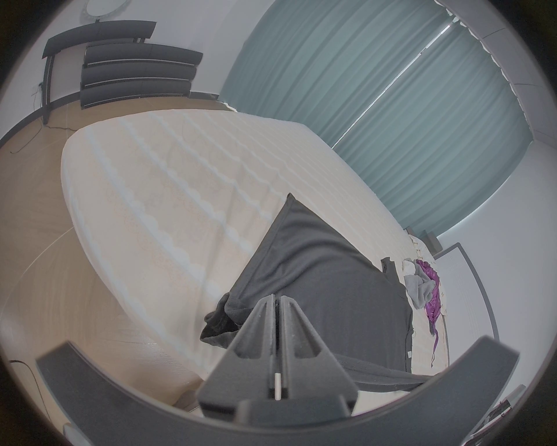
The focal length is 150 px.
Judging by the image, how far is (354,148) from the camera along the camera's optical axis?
1.355 metres

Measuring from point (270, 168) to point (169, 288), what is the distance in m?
0.343

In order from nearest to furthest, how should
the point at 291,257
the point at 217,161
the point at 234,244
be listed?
the point at 234,244 → the point at 291,257 → the point at 217,161

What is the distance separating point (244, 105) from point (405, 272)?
7.615 feet

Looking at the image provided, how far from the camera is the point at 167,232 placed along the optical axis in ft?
0.525

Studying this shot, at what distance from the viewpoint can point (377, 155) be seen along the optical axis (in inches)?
50.69

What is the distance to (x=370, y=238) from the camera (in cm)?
51.3

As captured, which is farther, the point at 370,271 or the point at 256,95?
the point at 256,95

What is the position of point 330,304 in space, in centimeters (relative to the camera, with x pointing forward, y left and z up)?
(23.9, -9.3, -14.4)

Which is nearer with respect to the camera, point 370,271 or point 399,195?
point 370,271

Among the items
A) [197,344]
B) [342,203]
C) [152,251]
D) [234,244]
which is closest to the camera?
[197,344]

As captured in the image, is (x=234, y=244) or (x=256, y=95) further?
(x=256, y=95)

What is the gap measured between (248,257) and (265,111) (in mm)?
1967

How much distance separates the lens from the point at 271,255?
0.750 ft

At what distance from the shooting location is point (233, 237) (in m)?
0.212

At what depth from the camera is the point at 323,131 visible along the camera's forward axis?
1416 mm

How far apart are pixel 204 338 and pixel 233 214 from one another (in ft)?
0.570

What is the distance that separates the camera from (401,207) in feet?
4.696

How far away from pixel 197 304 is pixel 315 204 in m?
0.358

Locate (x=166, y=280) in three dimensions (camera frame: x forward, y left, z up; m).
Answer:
(0.132, 0.118, -0.060)

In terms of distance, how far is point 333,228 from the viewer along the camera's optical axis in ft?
1.272

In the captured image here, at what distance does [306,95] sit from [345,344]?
1.929m

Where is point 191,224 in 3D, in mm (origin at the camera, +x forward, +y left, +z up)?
(184, 114, -2)
